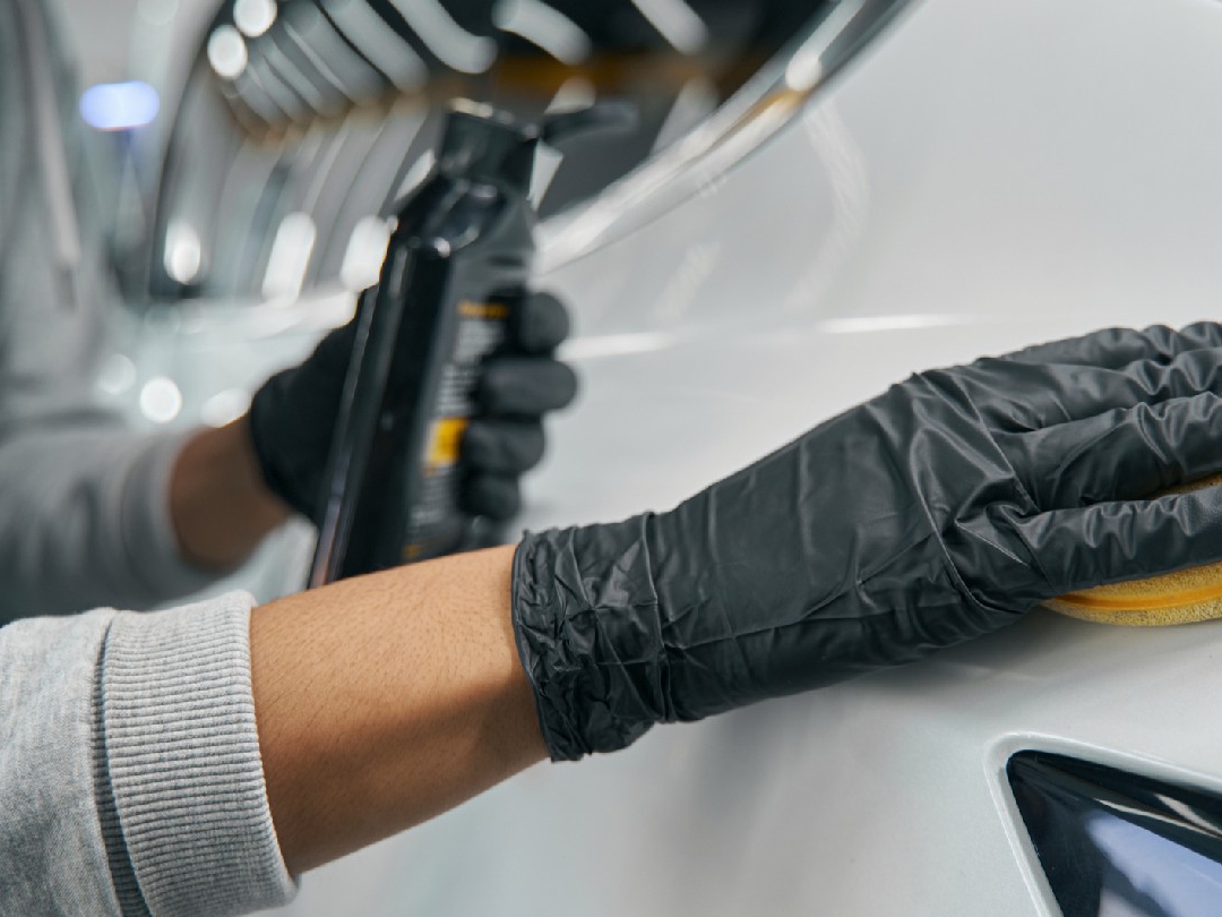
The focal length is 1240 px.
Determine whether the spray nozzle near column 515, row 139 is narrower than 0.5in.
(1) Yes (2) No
2

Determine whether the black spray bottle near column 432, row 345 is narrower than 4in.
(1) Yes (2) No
1

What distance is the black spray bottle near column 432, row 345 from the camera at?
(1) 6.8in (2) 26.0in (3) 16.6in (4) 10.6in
3

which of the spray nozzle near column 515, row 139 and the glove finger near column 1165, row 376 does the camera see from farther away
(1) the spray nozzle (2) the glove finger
1

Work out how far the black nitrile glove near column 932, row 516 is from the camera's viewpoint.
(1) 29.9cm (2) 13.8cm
1

